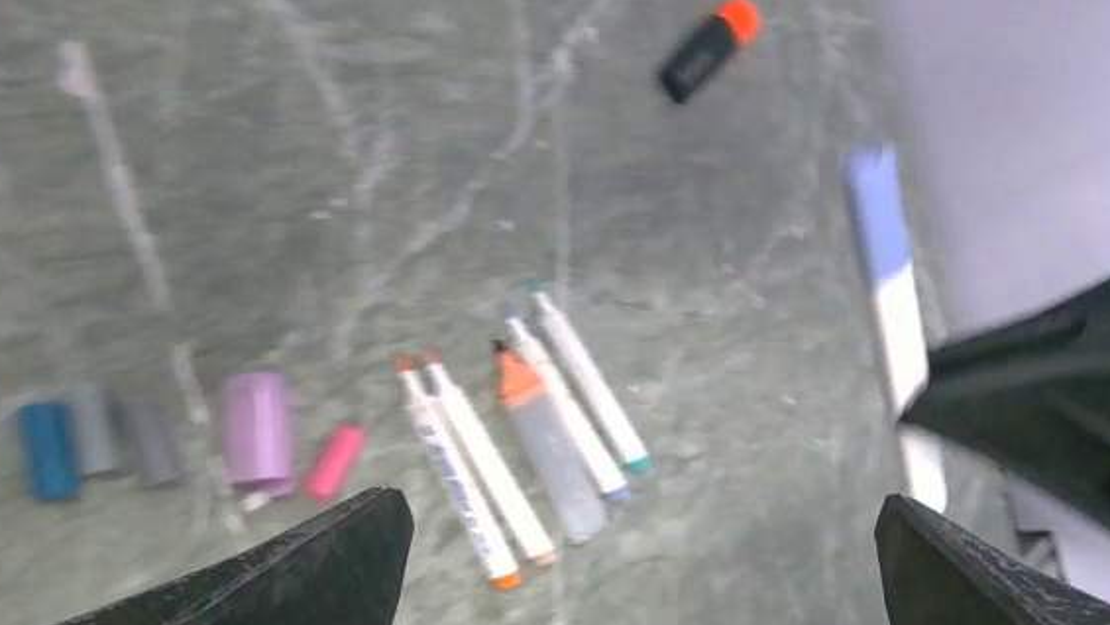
[request] open gripper how much for the fatter purple cap at (258, 427)?
[reply] Close to 0.9 in.
[request] Say which is nearer to the lens: the blue cap at (44, 447) or the slim pink cap at (334, 462).
[reply] The blue cap sits closer.
[request] Measure longest side of the fatter purple cap at (258, 427).
[reply] Around 1.7 in, longest side.
